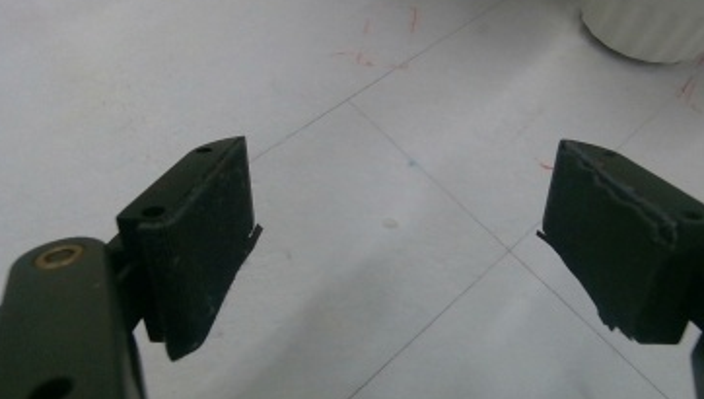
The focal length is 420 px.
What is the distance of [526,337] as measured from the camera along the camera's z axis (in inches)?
5.23

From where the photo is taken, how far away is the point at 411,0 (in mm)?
216

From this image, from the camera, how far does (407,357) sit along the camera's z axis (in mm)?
132

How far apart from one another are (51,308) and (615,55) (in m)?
0.228

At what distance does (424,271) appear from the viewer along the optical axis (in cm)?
14.6

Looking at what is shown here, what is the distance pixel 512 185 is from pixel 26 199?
7.34 inches

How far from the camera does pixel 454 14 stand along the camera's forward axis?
0.209 metres

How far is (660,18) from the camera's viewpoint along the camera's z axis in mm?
164

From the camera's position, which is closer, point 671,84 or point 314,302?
point 314,302

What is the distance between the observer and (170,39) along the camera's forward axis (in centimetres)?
20.7

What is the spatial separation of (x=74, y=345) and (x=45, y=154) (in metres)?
0.151

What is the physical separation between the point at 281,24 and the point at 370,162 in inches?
3.66

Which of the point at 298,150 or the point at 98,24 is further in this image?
the point at 98,24

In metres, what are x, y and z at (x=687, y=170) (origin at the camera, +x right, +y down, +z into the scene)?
(0.133, -0.012, 0.160)

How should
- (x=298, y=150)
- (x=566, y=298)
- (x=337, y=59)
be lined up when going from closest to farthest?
(x=566, y=298) < (x=298, y=150) < (x=337, y=59)

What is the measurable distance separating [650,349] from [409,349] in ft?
0.253

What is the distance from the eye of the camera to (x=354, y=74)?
0.630 ft

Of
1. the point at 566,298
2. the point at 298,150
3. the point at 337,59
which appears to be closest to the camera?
the point at 566,298

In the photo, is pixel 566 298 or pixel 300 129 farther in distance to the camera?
pixel 300 129

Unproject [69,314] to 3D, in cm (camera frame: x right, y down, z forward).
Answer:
(-4.1, 1.7, 6.3)

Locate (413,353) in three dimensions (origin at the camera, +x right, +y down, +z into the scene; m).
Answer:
(0.020, 0.049, 0.132)

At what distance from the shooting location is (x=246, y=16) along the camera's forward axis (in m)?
0.214

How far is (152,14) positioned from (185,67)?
0.145 ft
